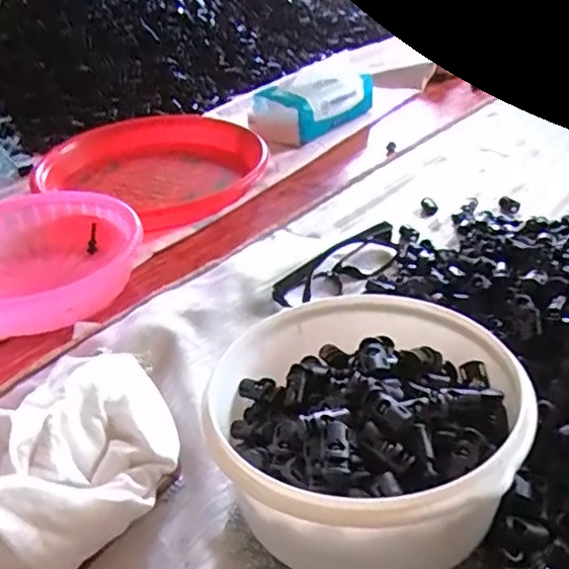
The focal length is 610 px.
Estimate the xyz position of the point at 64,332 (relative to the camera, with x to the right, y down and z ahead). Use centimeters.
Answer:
(-17.9, 3.9, 49.1)

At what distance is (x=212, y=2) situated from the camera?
105.5cm

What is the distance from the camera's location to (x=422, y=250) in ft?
1.738

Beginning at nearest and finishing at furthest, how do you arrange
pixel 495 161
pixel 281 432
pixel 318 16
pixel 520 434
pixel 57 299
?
pixel 520 434, pixel 281 432, pixel 57 299, pixel 495 161, pixel 318 16

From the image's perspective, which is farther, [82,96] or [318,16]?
[318,16]

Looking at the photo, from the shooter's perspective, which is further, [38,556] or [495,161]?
[495,161]

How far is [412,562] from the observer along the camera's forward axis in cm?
27.3

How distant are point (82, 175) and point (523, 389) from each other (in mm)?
629

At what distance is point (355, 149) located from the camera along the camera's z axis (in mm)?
759

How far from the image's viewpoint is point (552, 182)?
24.91 inches

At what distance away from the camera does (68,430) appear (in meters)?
0.325

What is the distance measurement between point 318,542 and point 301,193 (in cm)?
44.8

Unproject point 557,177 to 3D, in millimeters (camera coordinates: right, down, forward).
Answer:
(289, -113, 640)

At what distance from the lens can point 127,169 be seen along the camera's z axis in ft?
2.486

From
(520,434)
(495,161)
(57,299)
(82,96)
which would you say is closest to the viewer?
(520,434)

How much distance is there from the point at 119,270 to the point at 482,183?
38.6 cm

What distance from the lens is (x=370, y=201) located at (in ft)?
2.065

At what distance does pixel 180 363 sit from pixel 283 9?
88.6 cm

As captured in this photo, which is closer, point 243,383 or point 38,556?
point 38,556

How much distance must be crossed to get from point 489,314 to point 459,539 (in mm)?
161

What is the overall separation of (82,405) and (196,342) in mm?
121

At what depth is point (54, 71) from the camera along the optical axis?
887mm

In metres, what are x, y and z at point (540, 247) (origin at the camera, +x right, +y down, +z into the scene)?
(0.177, -0.026, 0.419)
